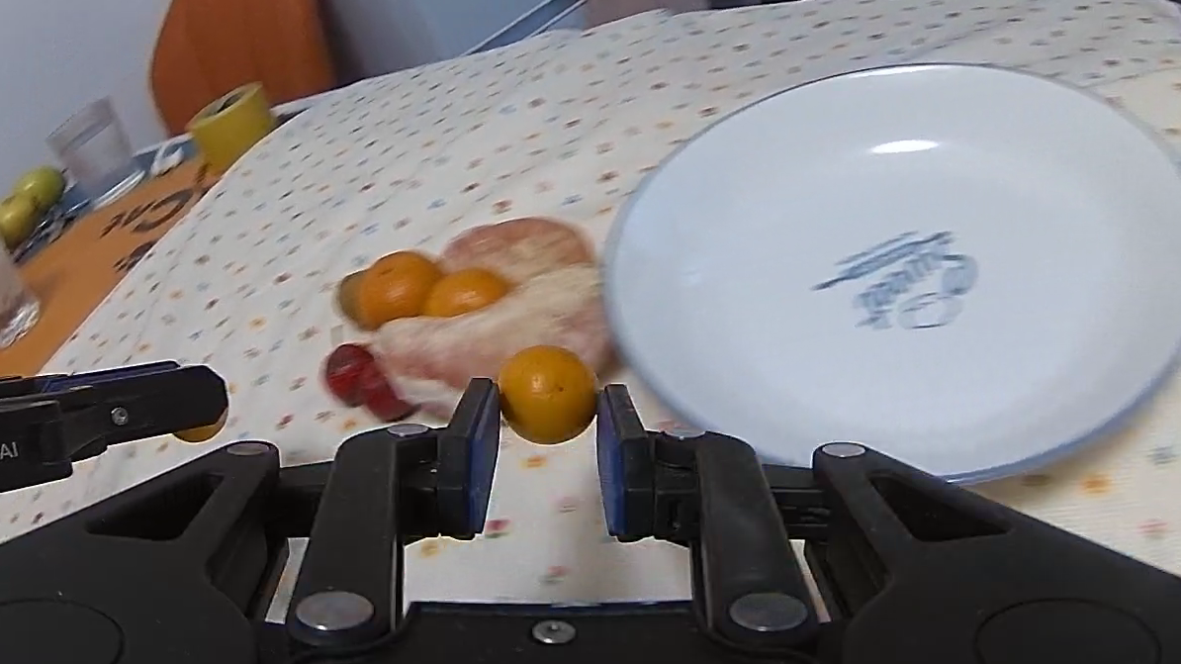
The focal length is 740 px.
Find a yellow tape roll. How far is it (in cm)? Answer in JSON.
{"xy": [237, 120], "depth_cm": 60.3}
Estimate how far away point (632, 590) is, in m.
0.185
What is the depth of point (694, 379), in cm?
21.0
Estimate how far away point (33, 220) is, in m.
0.734
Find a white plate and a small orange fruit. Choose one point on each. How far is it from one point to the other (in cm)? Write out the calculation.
White plate: at (947, 267), depth ≈ 23.5 cm
Small orange fruit: at (545, 388), depth ≈ 14.4 cm
Difference across the image ≈ 14.1 cm
Depth difference = 23.5 − 14.4 = 9.1 cm
Total distance = √(difference across the image² + depth difference²) = √(14.1² + 9.1²) = 16.8 cm
